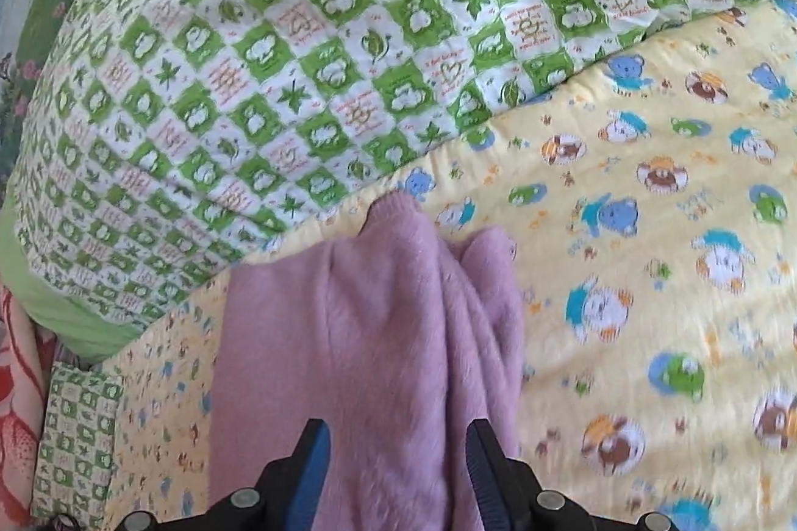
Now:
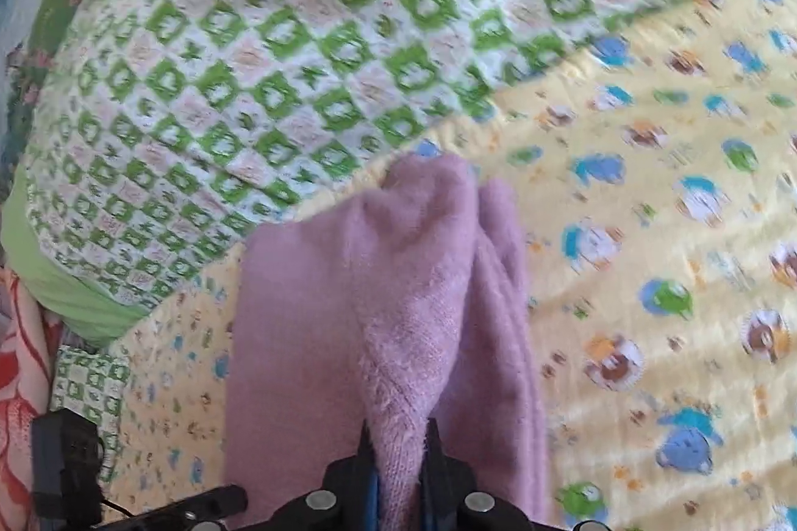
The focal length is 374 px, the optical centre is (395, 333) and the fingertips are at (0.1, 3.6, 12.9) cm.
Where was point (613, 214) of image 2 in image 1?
[623, 272]
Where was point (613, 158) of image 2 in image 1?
[625, 201]
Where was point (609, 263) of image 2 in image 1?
[615, 331]
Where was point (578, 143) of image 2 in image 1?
[586, 181]
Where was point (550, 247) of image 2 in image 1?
[551, 309]
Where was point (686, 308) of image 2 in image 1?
[697, 388]
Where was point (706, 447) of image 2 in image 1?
out of view
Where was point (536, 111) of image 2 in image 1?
[541, 140]
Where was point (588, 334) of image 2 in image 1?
[587, 413]
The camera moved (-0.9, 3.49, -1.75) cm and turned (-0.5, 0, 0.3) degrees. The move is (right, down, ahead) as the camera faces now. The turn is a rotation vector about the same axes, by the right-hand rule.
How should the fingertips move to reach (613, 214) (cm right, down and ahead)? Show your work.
In image 1: (623, 272)
Lens distortion: too large to triangulate
Estimated depth ≈ 17.8 cm
Right of the camera ≈ 12.3 cm
Down from the camera ≈ -6.8 cm
From the fingertips = (right, down, depth) - fingertips = (12.3, -6.8, 17.8) - (0.1, 3.6, 12.9) = (12.2, -10.4, 4.9) cm
Between the fingers? no
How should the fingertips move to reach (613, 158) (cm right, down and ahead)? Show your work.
In image 1: (625, 201)
Lens distortion: too large to triangulate
Estimated depth ≈ 18.6 cm
Right of the camera ≈ 13.7 cm
Down from the camera ≈ -11.0 cm
From the fingertips = (right, down, depth) - fingertips = (13.7, -11.0, 18.6) - (0.1, 3.6, 12.9) = (13.6, -14.6, 5.7) cm
Between the fingers? no
